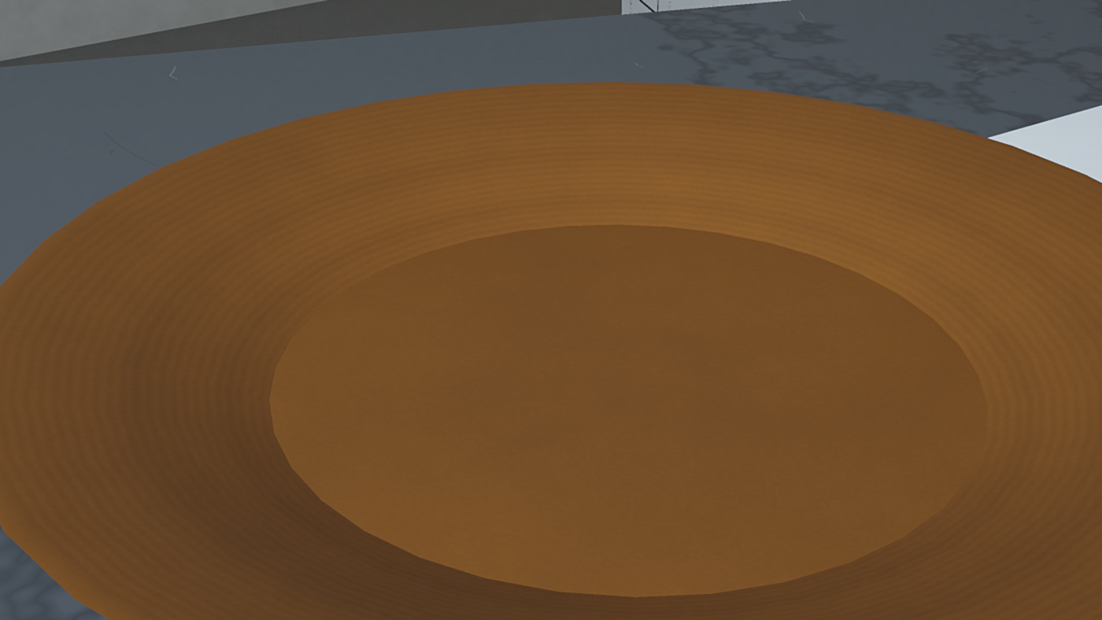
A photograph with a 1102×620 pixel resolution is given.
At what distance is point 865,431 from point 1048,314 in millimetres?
46

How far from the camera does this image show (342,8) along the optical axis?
3.62 m

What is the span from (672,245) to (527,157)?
0.133 feet

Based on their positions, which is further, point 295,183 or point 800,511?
point 295,183

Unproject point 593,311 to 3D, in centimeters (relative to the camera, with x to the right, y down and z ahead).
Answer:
(0.8, 0.0, 26.7)

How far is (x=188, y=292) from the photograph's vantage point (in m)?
0.26

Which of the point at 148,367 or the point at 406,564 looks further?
the point at 148,367

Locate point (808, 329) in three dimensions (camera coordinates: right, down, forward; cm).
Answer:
(4.5, 0.3, 26.1)

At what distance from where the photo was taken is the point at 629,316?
26.5 centimetres

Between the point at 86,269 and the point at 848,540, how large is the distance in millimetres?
136

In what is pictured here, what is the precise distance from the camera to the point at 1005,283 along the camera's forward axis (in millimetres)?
265

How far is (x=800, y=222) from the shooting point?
0.29m

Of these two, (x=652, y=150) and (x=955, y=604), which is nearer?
(x=955, y=604)

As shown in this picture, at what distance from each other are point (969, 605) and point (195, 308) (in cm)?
13.9

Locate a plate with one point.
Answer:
(568,369)

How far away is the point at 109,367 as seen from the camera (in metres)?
0.23

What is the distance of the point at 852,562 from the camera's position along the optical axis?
0.20 metres

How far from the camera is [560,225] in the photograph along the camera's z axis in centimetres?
29.9
